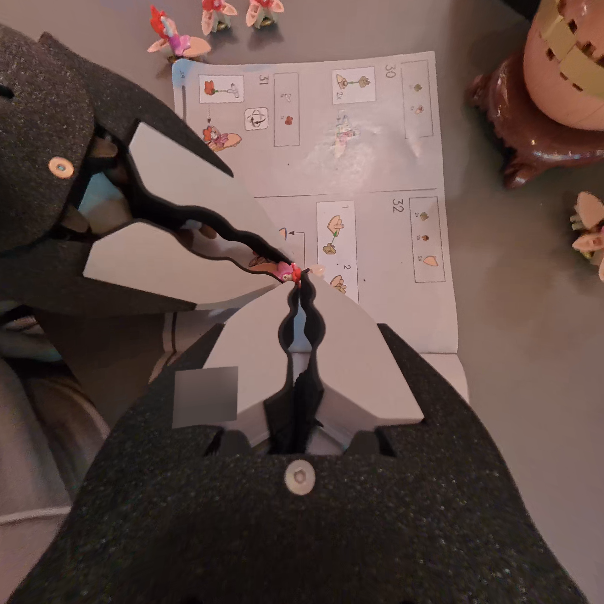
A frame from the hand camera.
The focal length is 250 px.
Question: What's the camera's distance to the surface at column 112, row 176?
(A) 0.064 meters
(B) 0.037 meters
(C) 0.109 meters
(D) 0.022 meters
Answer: C

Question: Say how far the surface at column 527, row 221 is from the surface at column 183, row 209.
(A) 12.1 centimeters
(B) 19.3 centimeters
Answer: B

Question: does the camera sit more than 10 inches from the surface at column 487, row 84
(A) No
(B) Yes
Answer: A

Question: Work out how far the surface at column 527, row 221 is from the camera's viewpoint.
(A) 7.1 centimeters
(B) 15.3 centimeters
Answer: B

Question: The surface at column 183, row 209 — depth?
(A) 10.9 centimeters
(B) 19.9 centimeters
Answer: A

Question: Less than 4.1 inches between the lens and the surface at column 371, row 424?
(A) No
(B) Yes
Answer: B

